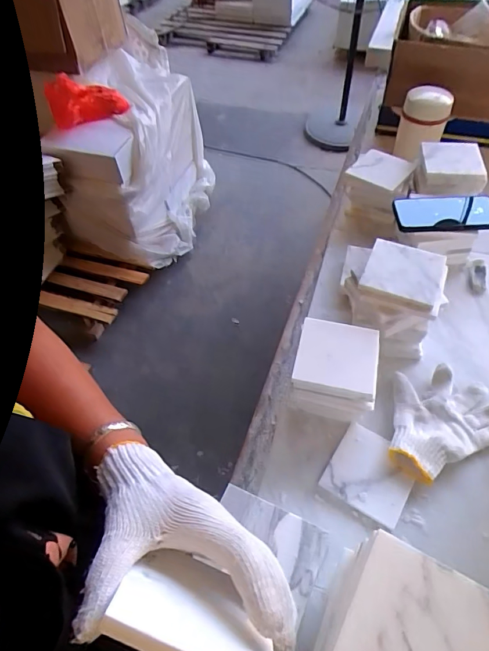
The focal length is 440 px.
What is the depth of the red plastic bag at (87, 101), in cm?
156.1
